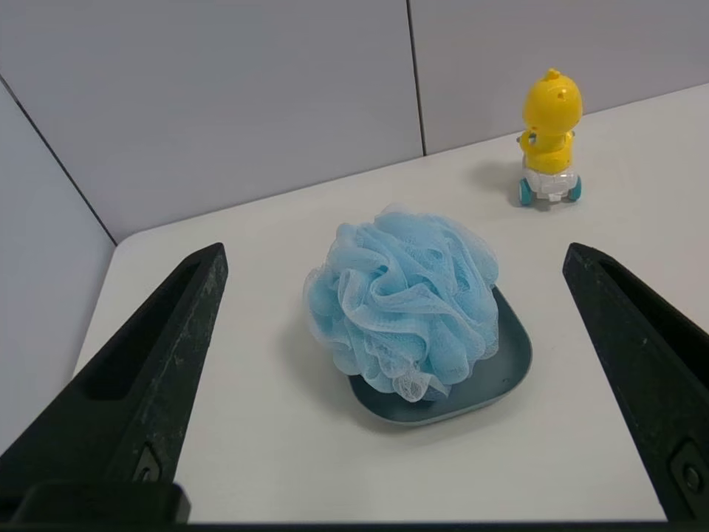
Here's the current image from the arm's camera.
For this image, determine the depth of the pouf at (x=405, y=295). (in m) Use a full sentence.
The pouf at (x=405, y=295) has a depth from the camera of 0.278m.
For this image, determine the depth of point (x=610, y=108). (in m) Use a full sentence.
Point (x=610, y=108) has a depth from the camera of 0.591m.
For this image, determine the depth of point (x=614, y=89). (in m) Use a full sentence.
Point (x=614, y=89) has a depth from the camera of 0.580m.
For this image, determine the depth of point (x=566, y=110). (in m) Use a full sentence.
Point (x=566, y=110) has a depth from the camera of 0.418m.
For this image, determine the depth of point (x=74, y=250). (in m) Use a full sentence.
Point (x=74, y=250) has a depth from the camera of 0.507m.
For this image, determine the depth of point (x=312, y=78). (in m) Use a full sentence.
Point (x=312, y=78) has a depth from the camera of 0.513m.
